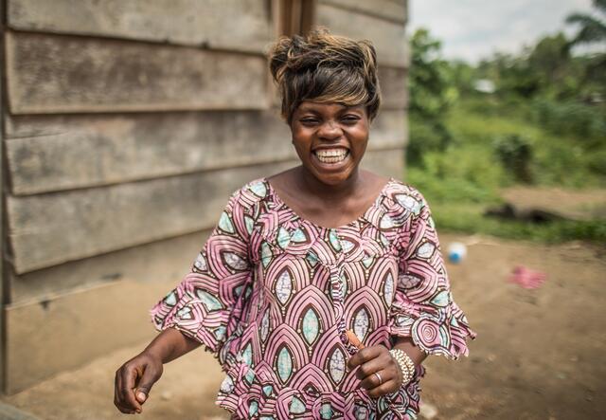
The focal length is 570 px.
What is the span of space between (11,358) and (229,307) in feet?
6.25

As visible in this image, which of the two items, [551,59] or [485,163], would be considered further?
[551,59]

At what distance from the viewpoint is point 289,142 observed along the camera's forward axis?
4.46m

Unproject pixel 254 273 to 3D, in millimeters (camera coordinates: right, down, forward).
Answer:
(-139, 181, 1631)

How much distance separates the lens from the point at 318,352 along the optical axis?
4.86ft

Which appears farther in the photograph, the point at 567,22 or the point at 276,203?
the point at 567,22

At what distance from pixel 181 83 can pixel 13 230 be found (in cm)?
133

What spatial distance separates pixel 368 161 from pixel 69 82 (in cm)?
310

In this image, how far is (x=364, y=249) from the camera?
1500 mm

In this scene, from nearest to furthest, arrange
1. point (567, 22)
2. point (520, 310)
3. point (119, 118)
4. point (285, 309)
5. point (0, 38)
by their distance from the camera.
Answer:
point (285, 309) → point (0, 38) → point (119, 118) → point (520, 310) → point (567, 22)

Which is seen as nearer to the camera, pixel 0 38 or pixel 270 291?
pixel 270 291

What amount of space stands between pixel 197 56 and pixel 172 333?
251 cm

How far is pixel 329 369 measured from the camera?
1483mm

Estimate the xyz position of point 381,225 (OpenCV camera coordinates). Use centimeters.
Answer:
(21, 4, 153)

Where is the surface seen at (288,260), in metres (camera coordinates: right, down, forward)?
(-0.04, 0.13, 1.50)

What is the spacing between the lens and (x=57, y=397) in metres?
2.99

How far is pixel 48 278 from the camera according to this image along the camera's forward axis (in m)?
3.07

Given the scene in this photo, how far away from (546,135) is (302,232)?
46.6 feet

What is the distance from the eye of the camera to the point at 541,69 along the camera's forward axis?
23.4 metres

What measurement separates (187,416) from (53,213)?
126 centimetres

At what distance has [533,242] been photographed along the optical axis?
20.9 ft

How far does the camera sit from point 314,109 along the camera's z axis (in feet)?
4.85

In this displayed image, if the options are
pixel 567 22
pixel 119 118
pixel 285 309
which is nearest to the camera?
pixel 285 309
